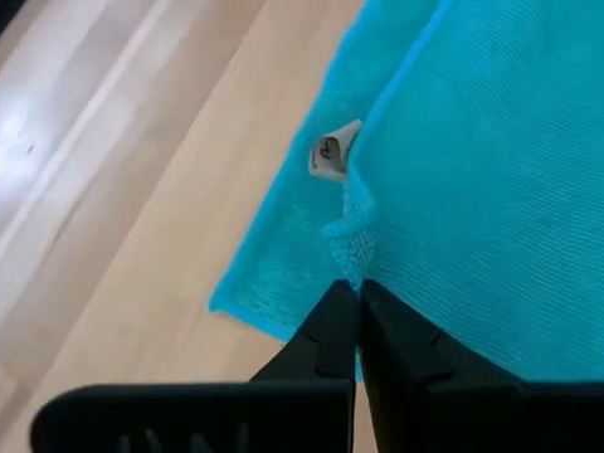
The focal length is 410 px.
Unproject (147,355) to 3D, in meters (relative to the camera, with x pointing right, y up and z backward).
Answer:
(-0.076, -0.064, -0.202)

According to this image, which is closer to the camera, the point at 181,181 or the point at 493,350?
the point at 493,350

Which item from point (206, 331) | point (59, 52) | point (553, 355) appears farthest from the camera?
point (59, 52)

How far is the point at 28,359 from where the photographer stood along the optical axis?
22.3cm

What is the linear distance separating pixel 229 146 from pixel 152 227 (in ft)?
0.204

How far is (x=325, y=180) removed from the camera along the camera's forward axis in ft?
0.664

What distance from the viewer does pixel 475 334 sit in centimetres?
14.8

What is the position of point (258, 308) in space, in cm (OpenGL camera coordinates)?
(-2.0, -3.9, -19.2)

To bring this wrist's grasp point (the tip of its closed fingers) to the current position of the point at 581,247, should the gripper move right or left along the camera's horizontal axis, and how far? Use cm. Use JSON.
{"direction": "right", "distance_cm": 9.4}

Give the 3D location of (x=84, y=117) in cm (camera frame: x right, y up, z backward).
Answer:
(-14.7, 7.4, -27.9)

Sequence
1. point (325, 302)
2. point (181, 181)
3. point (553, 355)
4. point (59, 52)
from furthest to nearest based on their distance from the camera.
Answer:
1. point (59, 52)
2. point (181, 181)
3. point (553, 355)
4. point (325, 302)

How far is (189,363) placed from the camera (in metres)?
0.194

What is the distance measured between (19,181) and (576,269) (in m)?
0.322

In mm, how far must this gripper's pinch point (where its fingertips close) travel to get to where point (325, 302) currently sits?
24

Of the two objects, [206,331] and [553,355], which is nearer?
[553,355]

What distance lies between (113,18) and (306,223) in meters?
0.239

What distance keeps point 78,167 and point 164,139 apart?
6.3 centimetres

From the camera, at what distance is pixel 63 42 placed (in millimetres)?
318

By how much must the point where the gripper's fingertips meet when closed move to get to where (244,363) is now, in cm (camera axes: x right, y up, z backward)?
(-3.9, -4.2, -7.6)

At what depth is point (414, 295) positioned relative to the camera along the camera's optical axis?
0.499 ft

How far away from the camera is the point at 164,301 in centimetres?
21.0

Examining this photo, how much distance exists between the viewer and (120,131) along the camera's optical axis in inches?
10.38

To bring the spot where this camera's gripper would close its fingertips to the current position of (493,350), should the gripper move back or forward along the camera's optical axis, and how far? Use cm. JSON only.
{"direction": "forward", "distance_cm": 3.6}

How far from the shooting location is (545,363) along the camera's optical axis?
0.141 meters

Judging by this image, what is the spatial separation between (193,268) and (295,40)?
149mm

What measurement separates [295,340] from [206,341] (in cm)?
13.7

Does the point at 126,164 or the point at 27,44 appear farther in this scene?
the point at 27,44
